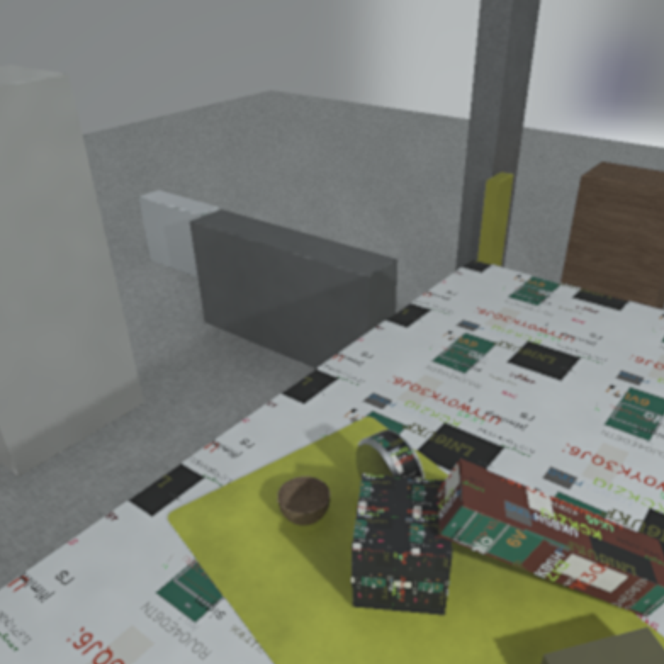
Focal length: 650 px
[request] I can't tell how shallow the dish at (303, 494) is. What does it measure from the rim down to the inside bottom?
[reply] 1 inch
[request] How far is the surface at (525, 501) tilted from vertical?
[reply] 66 degrees
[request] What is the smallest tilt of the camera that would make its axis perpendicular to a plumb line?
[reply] 30 degrees
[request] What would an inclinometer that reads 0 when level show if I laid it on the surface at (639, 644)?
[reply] 0 degrees
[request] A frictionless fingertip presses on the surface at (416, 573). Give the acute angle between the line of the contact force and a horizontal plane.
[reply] 0 degrees
